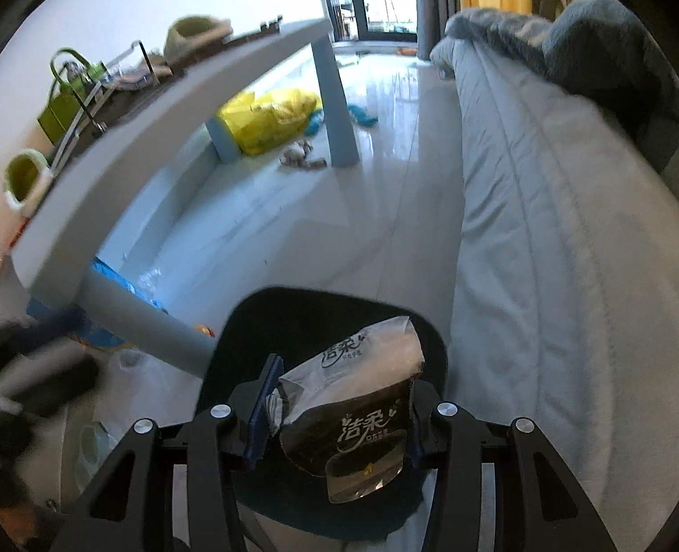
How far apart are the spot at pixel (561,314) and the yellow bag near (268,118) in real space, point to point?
96.3 centimetres.

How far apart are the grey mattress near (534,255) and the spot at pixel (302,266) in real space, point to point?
52.3 centimetres.

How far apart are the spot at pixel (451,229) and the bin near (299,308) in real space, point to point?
47.3 centimetres.

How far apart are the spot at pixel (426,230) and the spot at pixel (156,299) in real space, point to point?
75.0 centimetres.

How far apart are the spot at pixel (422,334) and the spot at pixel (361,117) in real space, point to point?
89.4 centimetres.

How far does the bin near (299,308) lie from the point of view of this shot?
29.0 centimetres.

